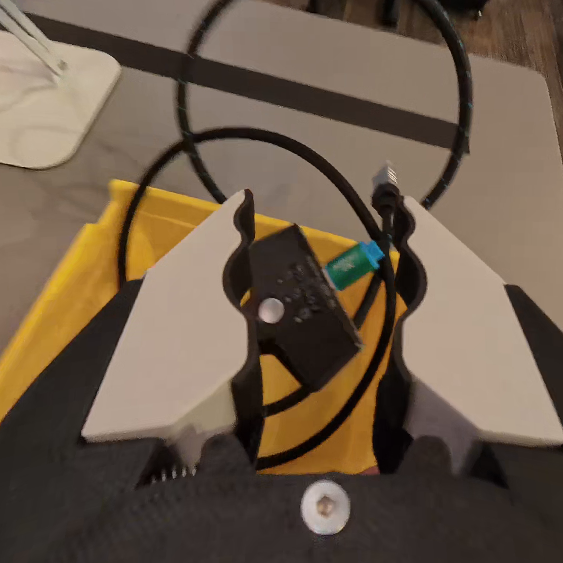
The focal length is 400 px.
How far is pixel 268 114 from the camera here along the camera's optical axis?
0.429 m

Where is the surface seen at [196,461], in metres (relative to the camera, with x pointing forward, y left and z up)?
(0.073, 0.013, -0.029)

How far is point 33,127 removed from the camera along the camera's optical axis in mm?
397

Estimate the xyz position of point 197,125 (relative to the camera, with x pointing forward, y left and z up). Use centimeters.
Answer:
(41.6, 8.7, 16.8)

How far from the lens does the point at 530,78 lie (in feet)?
1.592

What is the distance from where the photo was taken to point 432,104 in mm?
453

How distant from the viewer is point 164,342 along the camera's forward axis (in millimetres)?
81

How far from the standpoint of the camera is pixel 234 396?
0.242 feet

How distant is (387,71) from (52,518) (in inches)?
21.13

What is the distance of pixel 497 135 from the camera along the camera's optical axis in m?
0.440

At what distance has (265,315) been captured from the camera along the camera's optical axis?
23.2 centimetres

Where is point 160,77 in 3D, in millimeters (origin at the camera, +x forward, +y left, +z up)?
(440, 134, 234)

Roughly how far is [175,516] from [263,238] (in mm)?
203

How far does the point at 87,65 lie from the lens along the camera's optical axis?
1.422 ft
